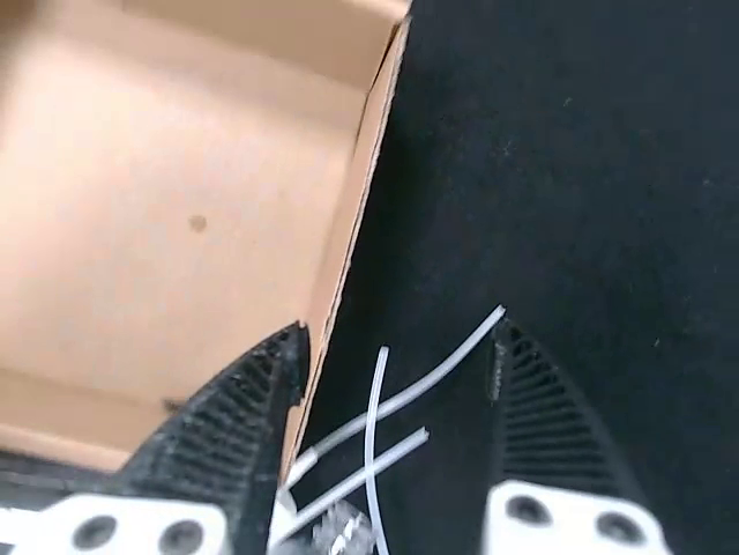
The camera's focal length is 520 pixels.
### What distance is the spot at pixel <457, 386> from the camera at?
8.0 in.

### what is distance of the spot at pixel <338, 111> to the camera
8.1 in.

### Now determine: the spot at pixel <230, 500> or the spot at pixel <572, 143>, which is farther from the camera?
The spot at pixel <572, 143>.

### How much distance separates the camera from the spot at pixel <152, 405>?
7.3 in.

### how far away is the spot at pixel <584, 126> from the camera in this shot
8.7 in.

### the camera and the spot at pixel <591, 117> more than 14 in apart? Answer yes or no.
No.

### How long would a straight line from the spot at pixel <584, 126> to the spot at pixel <230, 500> be?
8.1 in.

